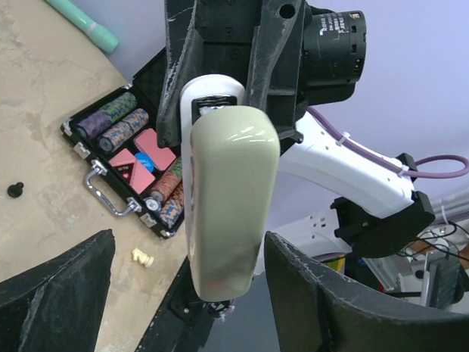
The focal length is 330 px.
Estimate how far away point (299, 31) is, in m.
0.178
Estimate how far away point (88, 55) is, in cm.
73.9
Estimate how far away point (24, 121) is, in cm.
56.6
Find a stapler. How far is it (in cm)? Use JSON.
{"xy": [232, 197], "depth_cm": 10.8}
